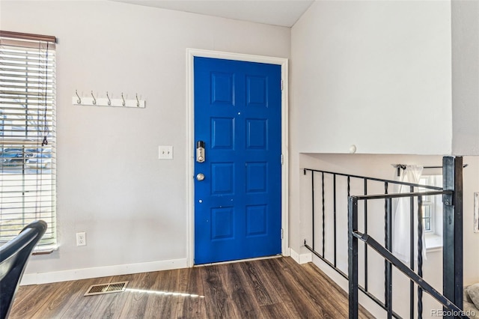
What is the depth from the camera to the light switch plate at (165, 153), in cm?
213.7
